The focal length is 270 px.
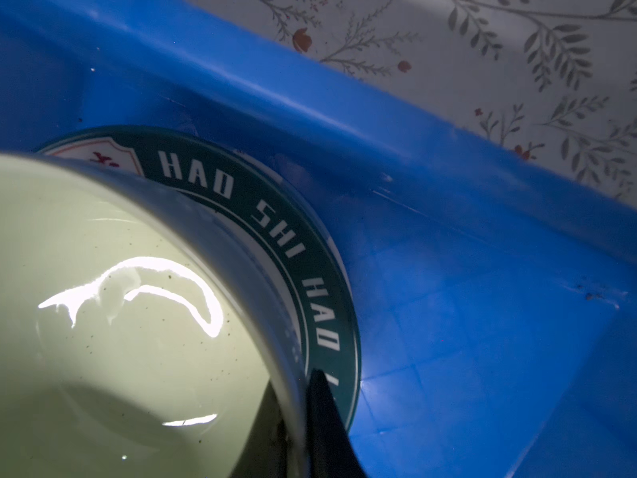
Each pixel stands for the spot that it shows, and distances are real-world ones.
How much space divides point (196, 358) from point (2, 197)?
9.0 cm

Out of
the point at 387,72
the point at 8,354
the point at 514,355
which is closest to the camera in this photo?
the point at 8,354

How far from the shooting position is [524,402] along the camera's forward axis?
0.588 feet

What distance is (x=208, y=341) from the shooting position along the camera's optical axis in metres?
0.12

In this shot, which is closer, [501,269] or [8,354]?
[8,354]

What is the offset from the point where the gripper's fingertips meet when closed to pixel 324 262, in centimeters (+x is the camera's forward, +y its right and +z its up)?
(2.4, 1.0, 3.9)

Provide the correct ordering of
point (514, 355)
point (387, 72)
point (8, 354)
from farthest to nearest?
1. point (514, 355)
2. point (387, 72)
3. point (8, 354)

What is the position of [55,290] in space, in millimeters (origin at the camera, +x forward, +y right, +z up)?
(105, -111, -20)

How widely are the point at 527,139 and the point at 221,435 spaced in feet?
0.70

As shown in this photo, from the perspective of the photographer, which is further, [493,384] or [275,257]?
[493,384]

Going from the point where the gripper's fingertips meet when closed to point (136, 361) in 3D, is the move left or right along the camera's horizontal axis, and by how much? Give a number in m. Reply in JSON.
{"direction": "left", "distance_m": 0.077}

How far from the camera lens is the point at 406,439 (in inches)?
7.26

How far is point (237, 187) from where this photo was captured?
11.4cm

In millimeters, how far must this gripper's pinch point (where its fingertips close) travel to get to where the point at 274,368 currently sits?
33

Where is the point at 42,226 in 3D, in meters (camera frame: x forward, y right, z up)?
(0.090, -0.101, 0.004)

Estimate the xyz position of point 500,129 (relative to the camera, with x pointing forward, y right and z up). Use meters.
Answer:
(0.157, 0.101, 0.058)

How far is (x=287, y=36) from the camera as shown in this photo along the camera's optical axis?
0.15m

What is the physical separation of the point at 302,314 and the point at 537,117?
0.16m

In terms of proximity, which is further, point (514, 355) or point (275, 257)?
point (514, 355)

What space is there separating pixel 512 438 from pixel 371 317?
11.8cm

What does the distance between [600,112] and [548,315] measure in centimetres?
10.9

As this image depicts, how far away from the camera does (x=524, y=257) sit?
6.46 inches

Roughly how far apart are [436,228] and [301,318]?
0.302 feet

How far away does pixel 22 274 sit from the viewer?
96mm

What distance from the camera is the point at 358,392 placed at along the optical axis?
0.13 m

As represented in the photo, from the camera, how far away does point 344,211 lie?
158mm

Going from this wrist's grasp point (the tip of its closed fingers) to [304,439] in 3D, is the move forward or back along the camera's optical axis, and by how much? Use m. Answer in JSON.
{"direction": "back", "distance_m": 0.027}
